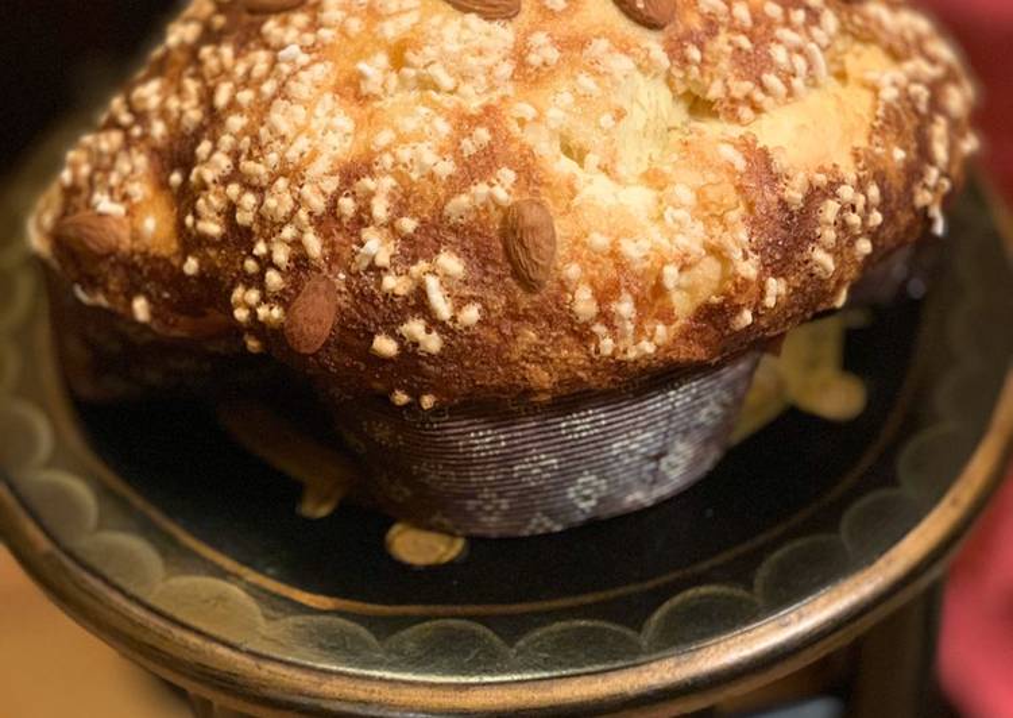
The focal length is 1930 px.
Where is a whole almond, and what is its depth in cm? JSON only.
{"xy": [529, 242], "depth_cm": 46.8}
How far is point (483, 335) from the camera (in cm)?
47.7
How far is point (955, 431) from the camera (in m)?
0.56
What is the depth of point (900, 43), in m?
0.54
